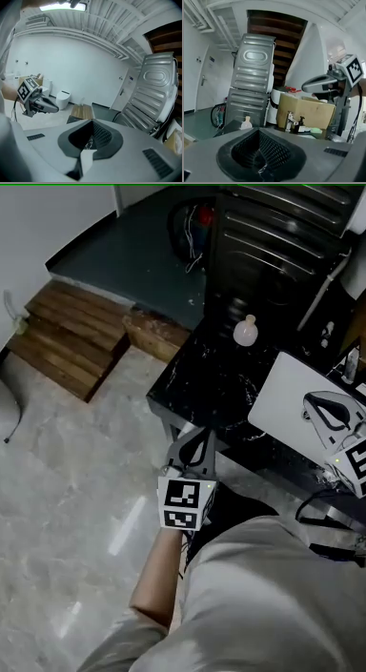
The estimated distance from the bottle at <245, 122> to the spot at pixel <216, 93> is 2.99 m.
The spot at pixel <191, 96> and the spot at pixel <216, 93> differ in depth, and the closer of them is the spot at pixel <191, 96>.
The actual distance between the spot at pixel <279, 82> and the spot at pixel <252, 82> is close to 2.04 m.
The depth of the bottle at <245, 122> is 0.45 m.
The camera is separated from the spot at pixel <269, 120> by 1.57 m.
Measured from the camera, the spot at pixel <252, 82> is 0.86 m away.
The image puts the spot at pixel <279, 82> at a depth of 2.85 m.
